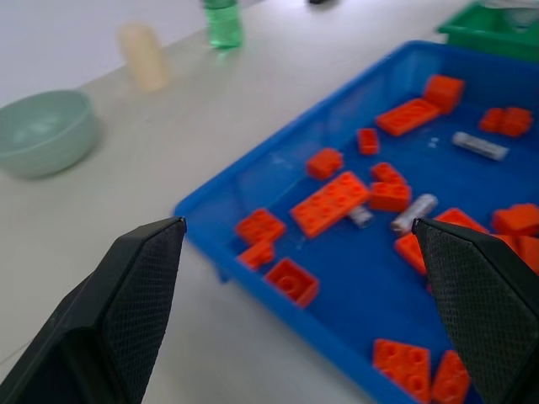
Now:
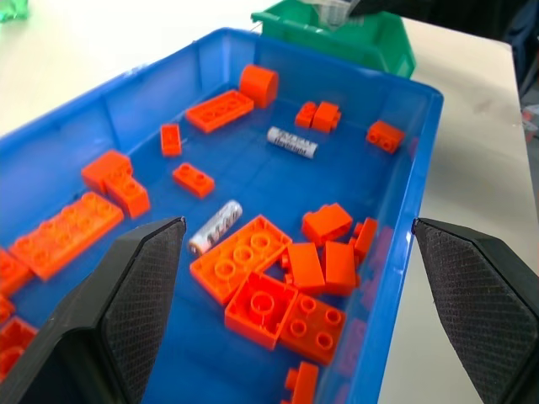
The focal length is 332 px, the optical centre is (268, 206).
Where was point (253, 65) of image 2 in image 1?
[439, 74]
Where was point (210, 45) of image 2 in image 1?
[400, 59]
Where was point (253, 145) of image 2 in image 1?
[441, 147]
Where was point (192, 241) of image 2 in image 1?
[394, 222]
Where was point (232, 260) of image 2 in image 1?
hidden
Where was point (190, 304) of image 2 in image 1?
[397, 270]
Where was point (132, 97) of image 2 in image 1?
[342, 107]
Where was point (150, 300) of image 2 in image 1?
on the gripper
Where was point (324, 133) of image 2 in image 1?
[513, 137]
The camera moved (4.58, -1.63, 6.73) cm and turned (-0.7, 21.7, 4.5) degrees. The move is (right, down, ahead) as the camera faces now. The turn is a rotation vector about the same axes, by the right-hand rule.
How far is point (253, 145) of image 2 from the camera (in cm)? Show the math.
Match in image 1: (441, 147)
Lens distortion: small
Without the rotation = (441, 147) rotated by (0.7, -21.7, -4.5) degrees = (298, 142)
Shift in x = 298 − 253 = 45 px
Pixels from centre = 298 − 268 = 30 px
Depth = (focal length × move right − pixels from centre × move ahead) ÷ shift = (332 × 4.58 − 30 × 6.73) ÷ 45 = (1520.56 − 201.9) ÷ 45 = 1318.66 ÷ 45 = 29.3 cm
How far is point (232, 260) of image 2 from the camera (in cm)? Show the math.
Match in image 1: hidden, so can't triangulate
Estimated depth ≈ 19.9 cm
